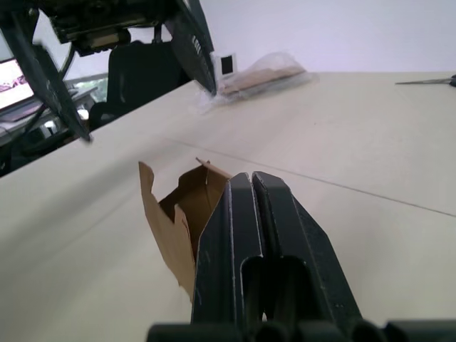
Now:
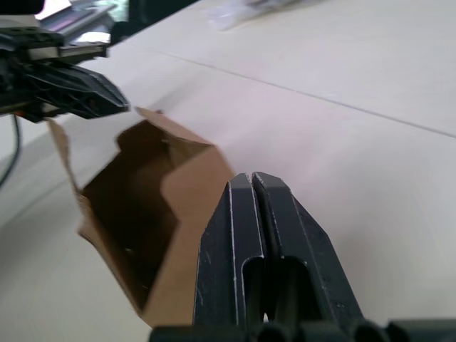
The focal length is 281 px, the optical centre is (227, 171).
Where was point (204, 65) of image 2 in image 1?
[188, 146]
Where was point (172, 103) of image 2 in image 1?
[163, 179]
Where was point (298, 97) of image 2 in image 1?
[272, 173]
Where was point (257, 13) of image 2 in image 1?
[229, 102]
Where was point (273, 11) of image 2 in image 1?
[243, 99]
